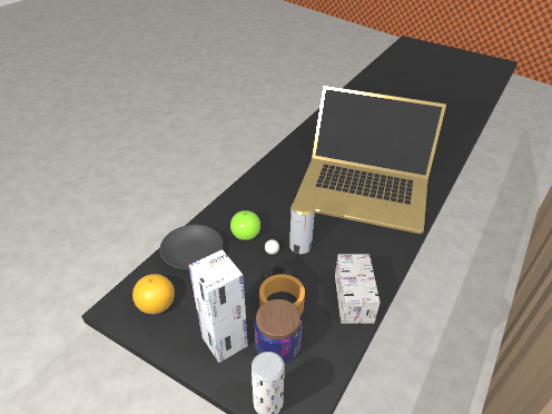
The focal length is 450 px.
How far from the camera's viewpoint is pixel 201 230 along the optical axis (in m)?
1.098

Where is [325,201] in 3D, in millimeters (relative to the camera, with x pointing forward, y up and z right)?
(1196, 13, 133)

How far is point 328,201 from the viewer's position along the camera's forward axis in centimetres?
119.6

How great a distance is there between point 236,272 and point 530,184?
7.499 feet

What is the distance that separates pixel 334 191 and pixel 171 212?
1232 millimetres

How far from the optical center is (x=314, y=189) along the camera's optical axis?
4.053ft

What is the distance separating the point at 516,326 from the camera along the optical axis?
4.965 feet

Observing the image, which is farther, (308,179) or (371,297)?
(308,179)

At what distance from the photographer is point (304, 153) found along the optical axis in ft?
4.569

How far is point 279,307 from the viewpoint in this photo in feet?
2.727

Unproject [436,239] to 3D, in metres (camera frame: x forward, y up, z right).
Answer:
(2.116, -0.158, 0.774)

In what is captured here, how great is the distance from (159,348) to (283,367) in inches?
11.66

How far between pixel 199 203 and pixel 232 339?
1534 mm

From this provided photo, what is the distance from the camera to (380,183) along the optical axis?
1260 millimetres

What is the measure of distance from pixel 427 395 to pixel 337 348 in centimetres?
86.2

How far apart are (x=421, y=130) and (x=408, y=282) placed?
2.872 feet

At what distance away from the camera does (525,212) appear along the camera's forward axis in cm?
227.6

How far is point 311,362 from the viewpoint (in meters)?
0.849

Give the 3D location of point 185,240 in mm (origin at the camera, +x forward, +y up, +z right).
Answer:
(1089, -83, -221)
